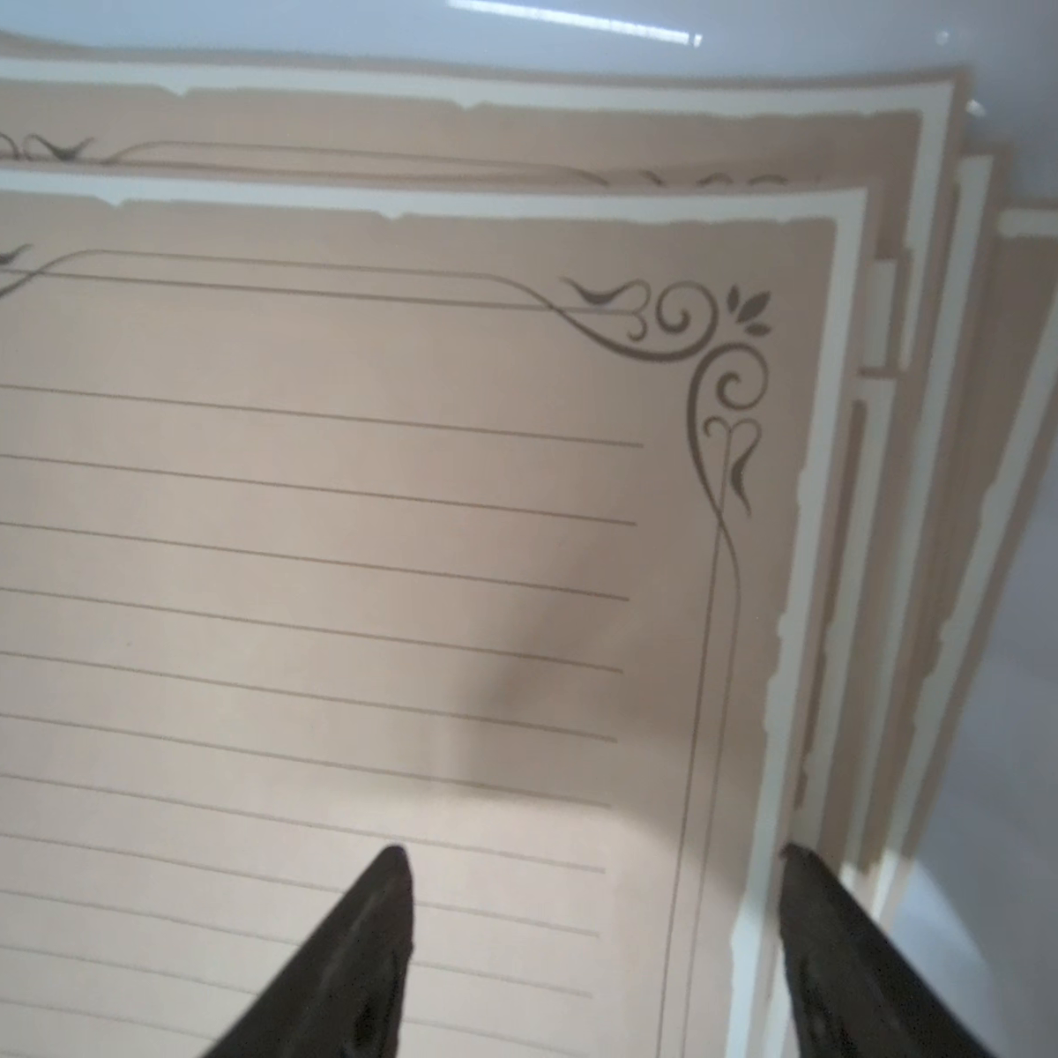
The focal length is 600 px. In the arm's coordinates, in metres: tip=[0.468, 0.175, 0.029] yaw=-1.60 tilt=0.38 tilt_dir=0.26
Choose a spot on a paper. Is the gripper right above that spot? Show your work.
Paper: pixel (320, 504)
Where the gripper would land: (602, 833)
Offset right in the picture ≈ -0.050 m
Offset up in the picture ≈ 0.054 m
Picture right, in the arm's axes = (cos(yaw), sin(yaw)) = (cos(-1.60), sin(-1.60)) = (-0.029, -1.000)
Picture up, in the arm's axes = (-sin(yaw), cos(yaw)) = (1.000, -0.029)
Move = offset right · picture right + offset up · picture up = -0.050 · (-0.029, -1.000) + 0.054 · (1.000, -0.029) = (0.055, 0.048) m
Target = tip + move = (0.468, 0.175) + (0.055, 0.048) = (0.523, 0.223) m
Length of the move = √(0.055² + 0.048²) = 0.073 m
Lined up (within 0.02 m)? 0.073 ≥ 0.02, so no
